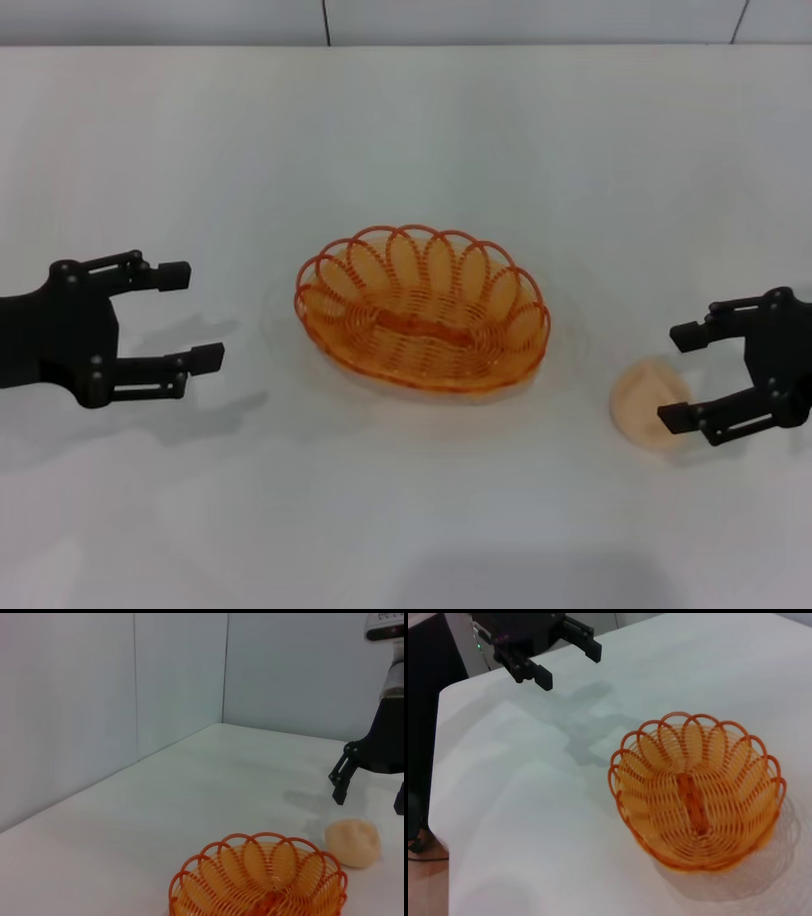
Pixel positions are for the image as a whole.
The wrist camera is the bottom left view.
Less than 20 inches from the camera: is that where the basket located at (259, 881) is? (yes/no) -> Yes
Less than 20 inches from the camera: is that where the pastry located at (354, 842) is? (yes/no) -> Yes
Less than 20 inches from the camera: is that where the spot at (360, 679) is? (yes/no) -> No
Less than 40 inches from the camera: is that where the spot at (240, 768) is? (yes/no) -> Yes
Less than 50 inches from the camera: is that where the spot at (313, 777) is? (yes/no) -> Yes
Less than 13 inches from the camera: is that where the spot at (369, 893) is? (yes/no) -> No
